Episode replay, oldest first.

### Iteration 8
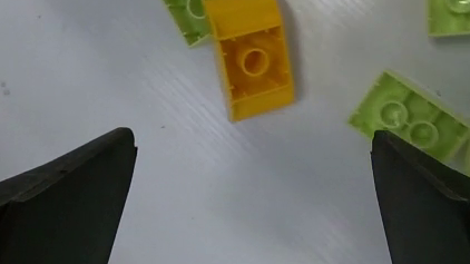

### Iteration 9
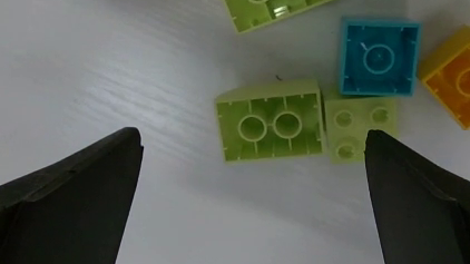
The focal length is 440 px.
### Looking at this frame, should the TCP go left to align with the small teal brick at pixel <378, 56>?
No

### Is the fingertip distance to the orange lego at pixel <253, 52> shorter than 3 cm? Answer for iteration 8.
No

